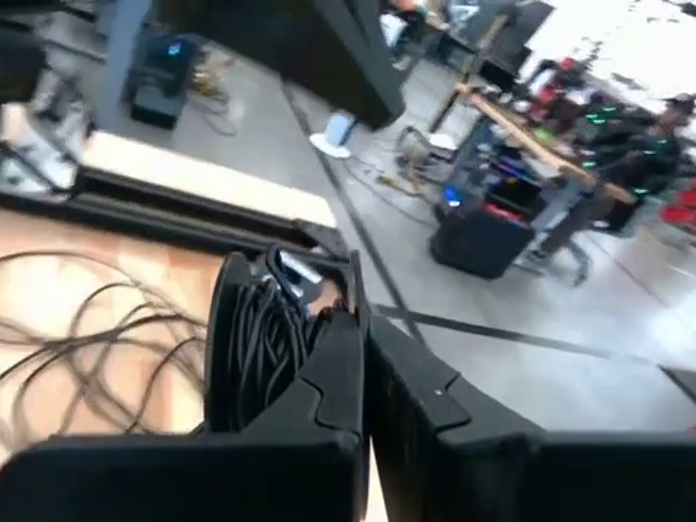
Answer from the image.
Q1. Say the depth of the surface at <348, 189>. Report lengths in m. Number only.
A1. 2.93

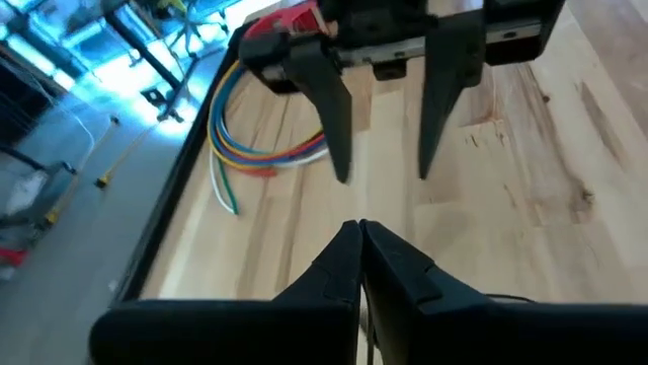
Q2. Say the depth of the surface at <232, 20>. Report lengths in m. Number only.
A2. 3.22

